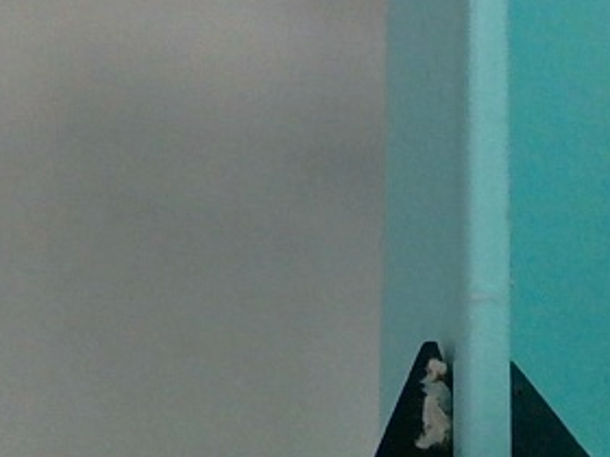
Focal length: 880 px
From the camera, how far is pixel column 534, row 445? (Unit: millimetres) A rough figure will do. Answer: Roughly 77 mm
Can you see whether pixel column 560, row 177 or pixel column 223, row 64 is farther from the camera? Answer: Pixel column 223, row 64
Would you say pixel column 499, row 3 sits under 50 mm away from the camera? (yes/no) Answer: No
Camera distance of pixel column 480, row 166? (Unit: millimetres) A rough figure will do. Answer: Roughly 77 mm
distance camera pixel column 558, row 355
(Unit: millimetres) A rough figure will do. Answer: Roughly 172 mm
In this picture, how far from the camera is pixel column 593, row 127? (Unit: millimetres) A rough figure will do. Answer: Roughly 176 mm
